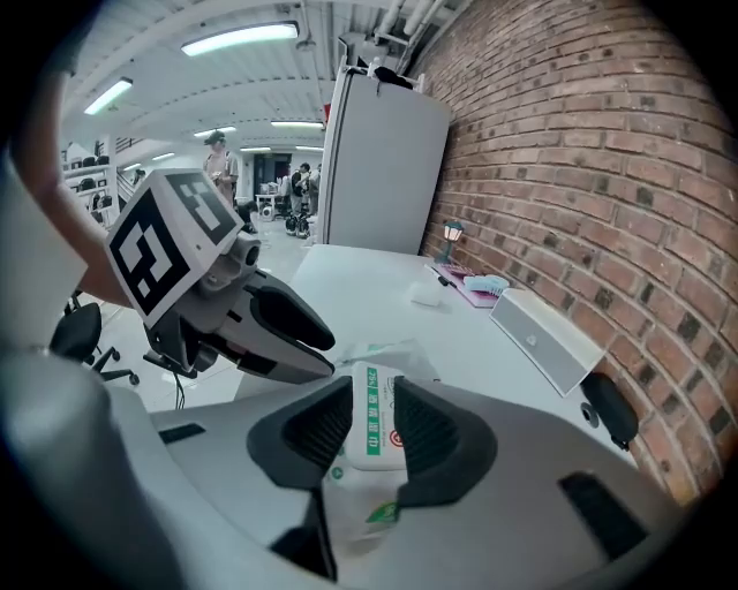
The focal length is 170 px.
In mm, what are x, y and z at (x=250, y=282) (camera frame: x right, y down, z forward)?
(-109, -9, 135)

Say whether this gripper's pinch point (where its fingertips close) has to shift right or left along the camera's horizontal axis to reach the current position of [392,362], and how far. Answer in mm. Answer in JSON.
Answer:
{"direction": "right", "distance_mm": 28}

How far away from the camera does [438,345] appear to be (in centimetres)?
27.6

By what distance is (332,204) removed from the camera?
729 mm

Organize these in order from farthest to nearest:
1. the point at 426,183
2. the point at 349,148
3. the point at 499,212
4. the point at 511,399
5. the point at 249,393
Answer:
the point at 426,183 → the point at 349,148 → the point at 499,212 → the point at 511,399 → the point at 249,393

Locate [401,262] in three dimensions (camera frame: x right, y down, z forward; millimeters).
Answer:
(101, -111, 616)

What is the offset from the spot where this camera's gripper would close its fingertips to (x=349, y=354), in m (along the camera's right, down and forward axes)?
(-0.021, 0.018, 0.088)

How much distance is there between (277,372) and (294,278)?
317mm

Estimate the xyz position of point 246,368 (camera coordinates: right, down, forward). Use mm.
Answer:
(-93, 55, 104)

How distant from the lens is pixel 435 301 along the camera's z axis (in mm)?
372

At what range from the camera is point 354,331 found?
0.907 ft

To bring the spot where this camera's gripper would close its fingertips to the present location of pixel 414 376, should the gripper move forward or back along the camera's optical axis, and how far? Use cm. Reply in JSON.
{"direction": "forward", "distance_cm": 7.7}

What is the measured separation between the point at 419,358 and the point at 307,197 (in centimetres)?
396.4

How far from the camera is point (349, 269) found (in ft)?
1.598

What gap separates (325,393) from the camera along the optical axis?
81 mm

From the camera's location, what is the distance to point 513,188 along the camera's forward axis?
0.418 m

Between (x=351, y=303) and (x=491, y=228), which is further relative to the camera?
(x=491, y=228)

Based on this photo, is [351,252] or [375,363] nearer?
[375,363]

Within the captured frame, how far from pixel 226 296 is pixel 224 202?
0.249 feet

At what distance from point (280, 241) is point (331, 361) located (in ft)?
10.827

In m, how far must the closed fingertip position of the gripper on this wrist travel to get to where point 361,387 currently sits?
0.054

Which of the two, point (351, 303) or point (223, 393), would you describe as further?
point (351, 303)

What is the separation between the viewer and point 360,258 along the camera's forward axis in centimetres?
57.3

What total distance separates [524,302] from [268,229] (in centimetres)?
435.8

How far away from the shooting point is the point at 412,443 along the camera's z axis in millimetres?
69

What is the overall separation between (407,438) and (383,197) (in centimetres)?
85.1

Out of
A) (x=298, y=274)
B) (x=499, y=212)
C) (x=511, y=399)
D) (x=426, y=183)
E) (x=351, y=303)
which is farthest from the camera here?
(x=426, y=183)
